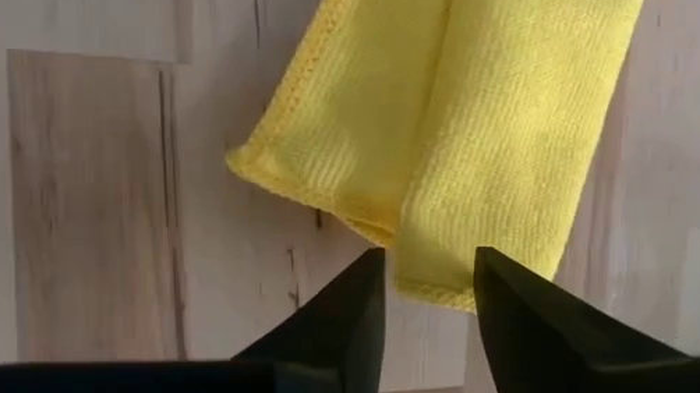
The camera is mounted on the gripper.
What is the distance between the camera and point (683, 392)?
3.8 centimetres

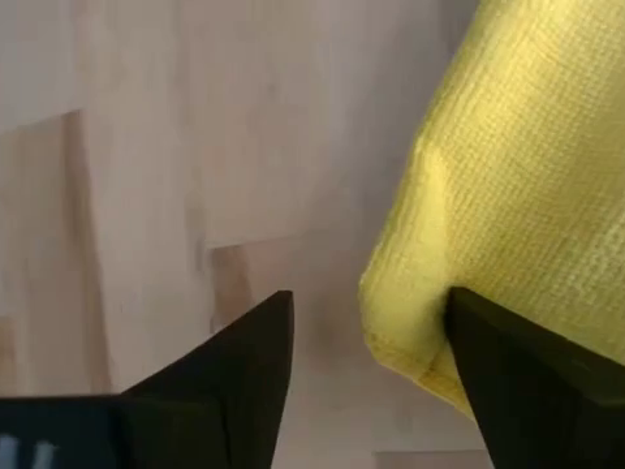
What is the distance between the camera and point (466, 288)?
10.0 centimetres

